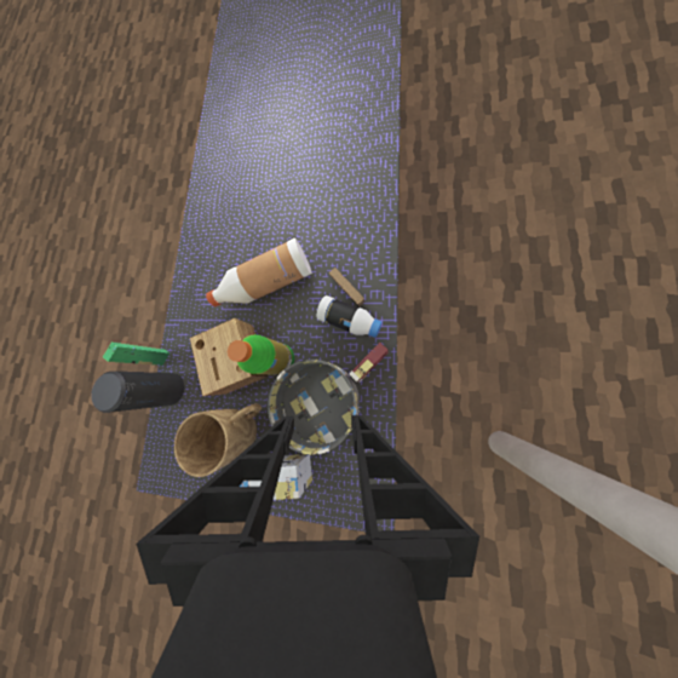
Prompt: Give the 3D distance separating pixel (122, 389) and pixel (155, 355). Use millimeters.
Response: 122

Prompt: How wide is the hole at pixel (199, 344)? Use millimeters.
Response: 20

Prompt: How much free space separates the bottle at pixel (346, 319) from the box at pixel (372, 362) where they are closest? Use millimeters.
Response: 15

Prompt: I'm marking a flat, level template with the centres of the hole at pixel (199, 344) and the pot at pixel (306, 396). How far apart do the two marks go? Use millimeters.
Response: 235

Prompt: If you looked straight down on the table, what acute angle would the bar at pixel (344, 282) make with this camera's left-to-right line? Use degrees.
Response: 50

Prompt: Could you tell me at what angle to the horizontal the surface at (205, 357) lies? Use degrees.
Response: 1

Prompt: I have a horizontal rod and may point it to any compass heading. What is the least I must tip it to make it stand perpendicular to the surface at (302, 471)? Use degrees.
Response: 1

